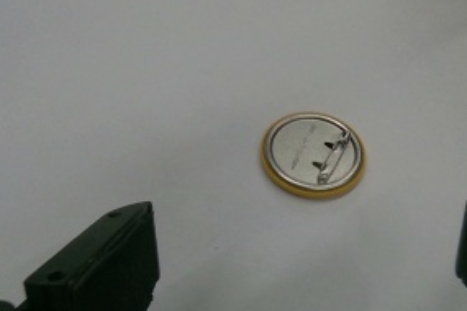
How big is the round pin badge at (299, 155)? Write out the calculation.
True span ≈ 4.4 cm
Opposite edges: (261, 155), (364, 155)
Apparent span = 364 - 261 = 103 px
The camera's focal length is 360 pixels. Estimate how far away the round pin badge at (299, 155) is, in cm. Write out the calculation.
Depth = focal length · true span / apparent span = 360 · 4.4 / 103 = 15.4 cm
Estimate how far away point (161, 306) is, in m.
0.12
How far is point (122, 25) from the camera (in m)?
0.20
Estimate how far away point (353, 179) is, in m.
0.14
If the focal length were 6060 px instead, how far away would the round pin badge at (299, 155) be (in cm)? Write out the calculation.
Depth = focal length · true span / apparent span = 6060 · 4.4 / 103 = 258.9 cm
